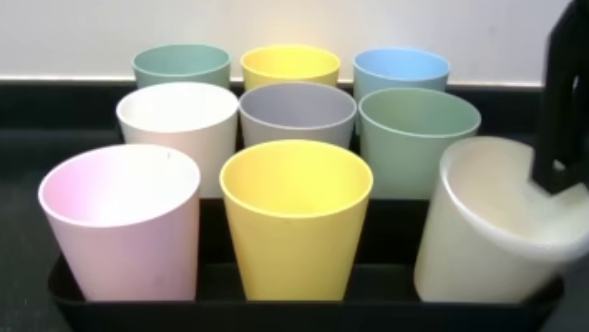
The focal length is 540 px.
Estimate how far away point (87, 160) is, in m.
0.283
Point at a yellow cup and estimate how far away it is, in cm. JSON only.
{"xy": [296, 218], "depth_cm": 24.9}
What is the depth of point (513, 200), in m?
0.276
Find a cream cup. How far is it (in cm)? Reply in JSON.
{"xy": [493, 234], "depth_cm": 25.6}
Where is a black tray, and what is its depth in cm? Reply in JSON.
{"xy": [296, 317], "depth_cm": 27.7}
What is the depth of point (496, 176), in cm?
28.4
